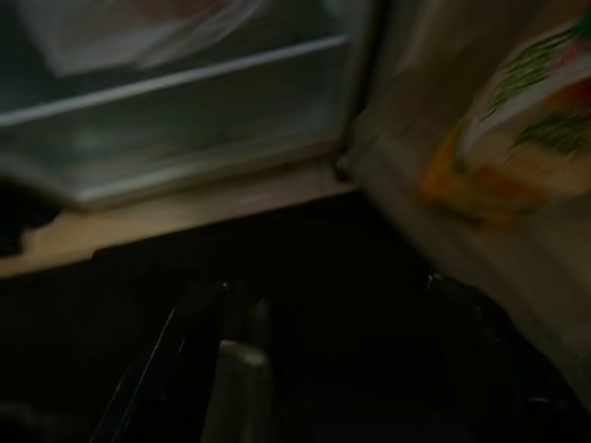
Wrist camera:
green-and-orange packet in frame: Yes.
